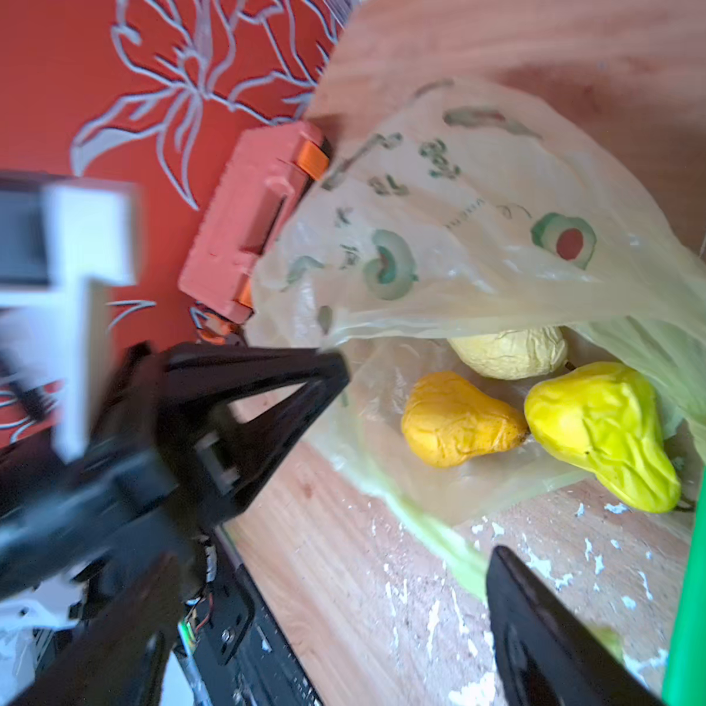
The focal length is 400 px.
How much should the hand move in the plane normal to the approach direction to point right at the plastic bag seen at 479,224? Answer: Go 7.6 cm to the right and 4.6 cm up.
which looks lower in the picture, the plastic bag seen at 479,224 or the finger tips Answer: The finger tips are lower in the picture.
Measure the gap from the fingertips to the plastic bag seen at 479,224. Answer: I estimate 18.1 cm.
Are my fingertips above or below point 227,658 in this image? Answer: The fingertips appear above point 227,658 in the image.
